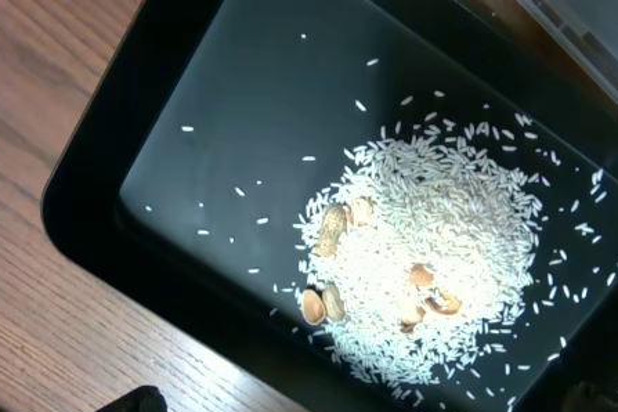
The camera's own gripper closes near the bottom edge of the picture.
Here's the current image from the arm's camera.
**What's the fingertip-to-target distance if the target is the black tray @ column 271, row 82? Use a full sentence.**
Measured at the fingertips, my distance to the black tray @ column 271, row 82 is 0.180 m.

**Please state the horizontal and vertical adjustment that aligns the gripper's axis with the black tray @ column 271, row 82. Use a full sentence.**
To line the gripper up with the black tray @ column 271, row 82 in its own frame, it should move 0.045 m left and 0.049 m up.

